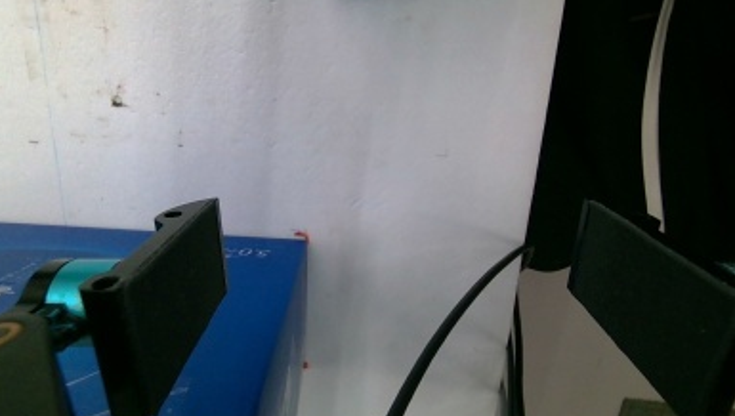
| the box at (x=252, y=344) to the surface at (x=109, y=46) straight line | 19.4 cm. |
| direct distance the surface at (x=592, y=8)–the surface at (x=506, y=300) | 24.1 cm. |
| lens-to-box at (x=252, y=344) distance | 15.5 cm. |
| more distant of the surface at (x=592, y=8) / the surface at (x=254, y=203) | The surface at (x=592, y=8). |
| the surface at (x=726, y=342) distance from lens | 6.4 cm. |
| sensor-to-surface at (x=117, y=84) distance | 23.9 cm. |
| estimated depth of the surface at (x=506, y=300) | 28.4 cm. |
